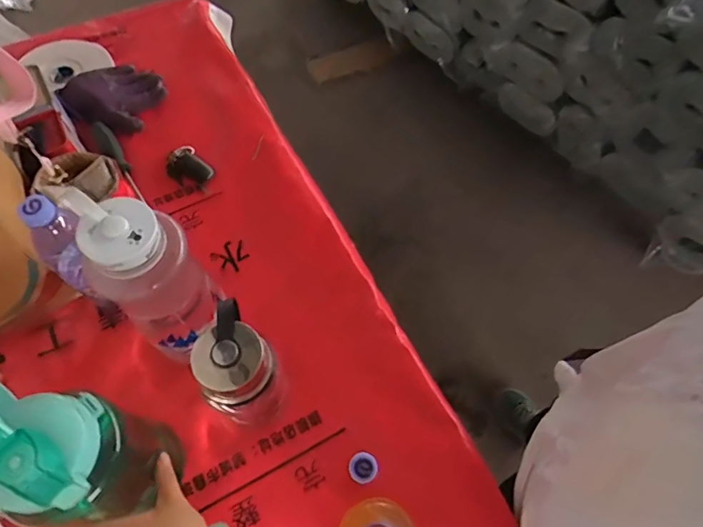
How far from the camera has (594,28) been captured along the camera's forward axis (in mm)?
1085

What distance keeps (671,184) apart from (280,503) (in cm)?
111.3

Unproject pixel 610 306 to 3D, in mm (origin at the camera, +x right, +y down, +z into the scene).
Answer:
(836, 140, 1549)

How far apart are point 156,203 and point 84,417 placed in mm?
398

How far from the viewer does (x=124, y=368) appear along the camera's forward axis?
2.011ft

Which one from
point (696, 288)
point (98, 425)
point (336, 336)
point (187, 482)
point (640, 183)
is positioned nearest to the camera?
point (98, 425)

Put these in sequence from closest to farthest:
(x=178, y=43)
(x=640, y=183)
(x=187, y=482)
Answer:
(x=187, y=482) < (x=178, y=43) < (x=640, y=183)

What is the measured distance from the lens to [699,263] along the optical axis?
4.145 feet

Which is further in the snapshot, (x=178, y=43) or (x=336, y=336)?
(x=178, y=43)

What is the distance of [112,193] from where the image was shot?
59.2 cm

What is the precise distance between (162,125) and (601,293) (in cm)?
137.0

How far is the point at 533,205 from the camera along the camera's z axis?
4.974 feet

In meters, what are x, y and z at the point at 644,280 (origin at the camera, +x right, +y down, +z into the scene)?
(0.881, 0.053, 1.440)

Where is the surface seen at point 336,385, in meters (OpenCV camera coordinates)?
(-0.019, 0.151, 0.591)

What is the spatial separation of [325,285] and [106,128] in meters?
0.439

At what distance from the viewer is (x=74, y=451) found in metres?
0.377

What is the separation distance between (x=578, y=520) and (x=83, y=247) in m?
0.422

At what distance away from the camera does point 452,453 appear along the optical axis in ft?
1.813

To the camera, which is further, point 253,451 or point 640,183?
point 640,183

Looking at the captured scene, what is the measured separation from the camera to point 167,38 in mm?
880

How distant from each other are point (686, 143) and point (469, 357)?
0.937 m

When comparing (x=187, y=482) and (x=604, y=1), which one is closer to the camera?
(x=187, y=482)

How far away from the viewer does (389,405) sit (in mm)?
580
